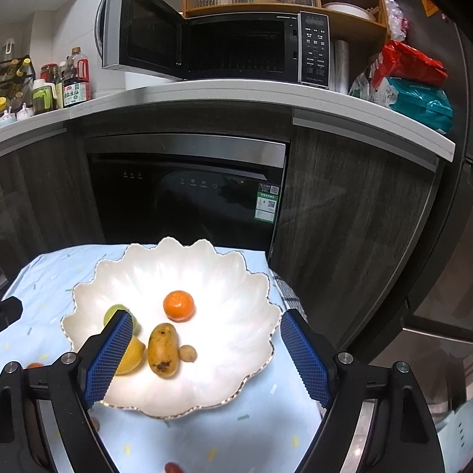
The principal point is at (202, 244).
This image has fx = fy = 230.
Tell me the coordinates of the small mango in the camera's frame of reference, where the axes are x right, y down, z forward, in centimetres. (-4.8, 11.3, 23.4)
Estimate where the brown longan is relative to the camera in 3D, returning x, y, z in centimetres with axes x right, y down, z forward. (-2.3, 12.8, 25.8)
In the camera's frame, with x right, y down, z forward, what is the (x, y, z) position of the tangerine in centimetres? (-3.8, 7.7, 30.4)
